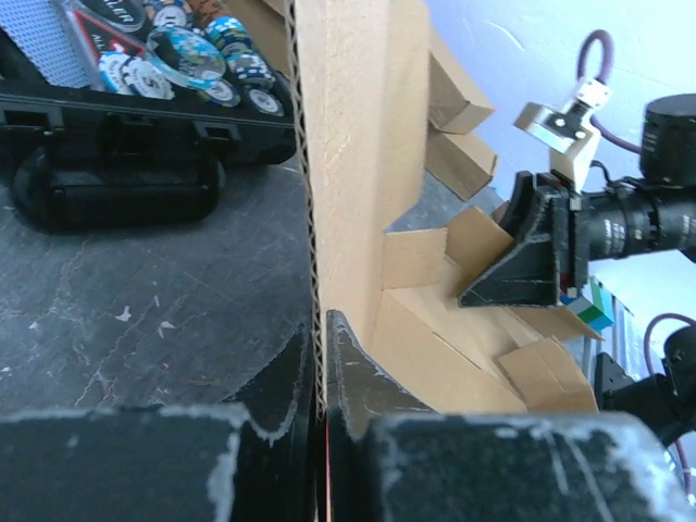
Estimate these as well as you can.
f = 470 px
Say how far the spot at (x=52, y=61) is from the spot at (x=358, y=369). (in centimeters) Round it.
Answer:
Around 29 cm, point to point.
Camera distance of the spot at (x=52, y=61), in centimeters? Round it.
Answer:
Approximately 28 cm.
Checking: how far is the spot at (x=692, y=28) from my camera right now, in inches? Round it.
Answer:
Close to 24 in.
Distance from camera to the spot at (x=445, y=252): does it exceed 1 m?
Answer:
no
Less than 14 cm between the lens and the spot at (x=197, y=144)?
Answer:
no
